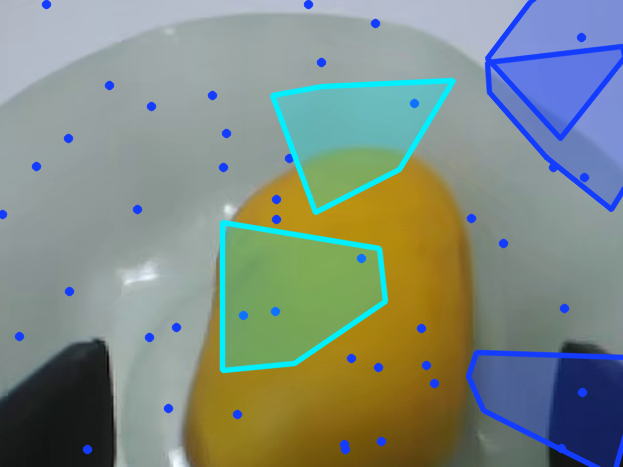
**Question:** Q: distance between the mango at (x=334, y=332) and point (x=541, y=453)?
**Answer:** From the mango at (x=334, y=332) to point (x=541, y=453) it is 6.6 cm.

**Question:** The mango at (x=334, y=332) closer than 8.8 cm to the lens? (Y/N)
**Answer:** N

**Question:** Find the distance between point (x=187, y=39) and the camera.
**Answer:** The camera sees point (x=187, y=39) at a depth of 22.6 cm.

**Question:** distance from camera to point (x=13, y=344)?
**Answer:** The camera is separated from point (x=13, y=344) by 22.3 cm.

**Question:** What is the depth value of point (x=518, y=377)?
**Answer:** Along the camera's viewing axis, point (x=518, y=377) is 21.6 cm out.

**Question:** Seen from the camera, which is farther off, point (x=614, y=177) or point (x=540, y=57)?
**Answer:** Comparing point (x=540, y=57) and point (x=614, y=177), the more distant object is point (x=540, y=57).

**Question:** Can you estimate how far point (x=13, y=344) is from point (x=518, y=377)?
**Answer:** Taking depth into account, point (x=518, y=377) and point (x=13, y=344) are 14.2 cm apart.

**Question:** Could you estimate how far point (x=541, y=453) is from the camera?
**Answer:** Point (x=541, y=453) is at a depth of 20.1 cm.

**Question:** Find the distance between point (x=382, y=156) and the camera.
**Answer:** From the lens, point (x=382, y=156) is about 20.4 cm away.

